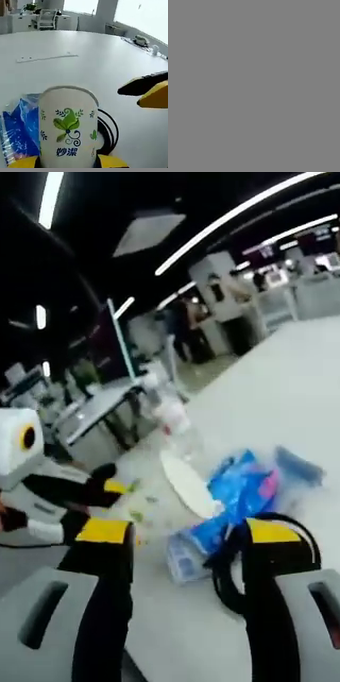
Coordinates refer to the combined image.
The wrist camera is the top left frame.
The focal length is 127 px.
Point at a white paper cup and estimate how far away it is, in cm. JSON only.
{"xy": [68, 129], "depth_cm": 9.5}
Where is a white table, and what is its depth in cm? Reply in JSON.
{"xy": [52, 48], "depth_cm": 62.6}
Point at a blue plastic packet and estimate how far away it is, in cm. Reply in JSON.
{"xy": [18, 132], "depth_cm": 21.0}
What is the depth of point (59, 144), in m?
0.094
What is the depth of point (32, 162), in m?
0.093
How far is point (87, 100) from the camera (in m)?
0.103
